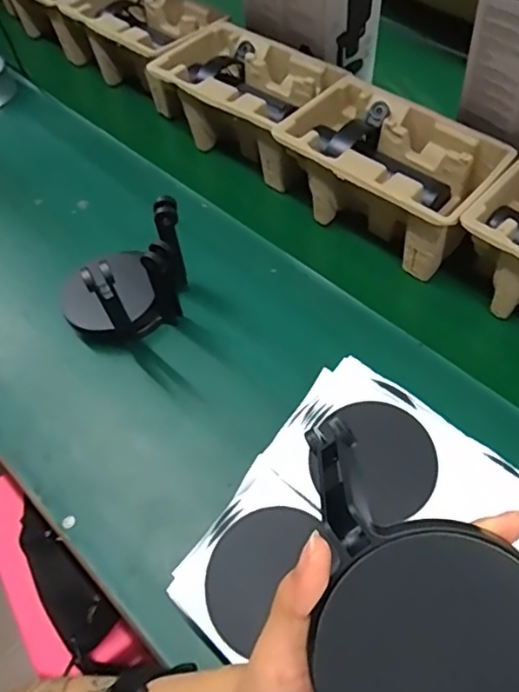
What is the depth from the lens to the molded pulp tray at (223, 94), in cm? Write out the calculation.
Opposite edges: (199, 149), (315, 58)
True size parallel to the image plane ~ 19.3 cm
Size in the image = sqrt((315 - 199)**2 + (149 - 58)**2) = 147 px
Focal length ~ 570 px
Distance = focal length * true size / size in the image = 570 * 19.3 / 147 = 74.8 cm
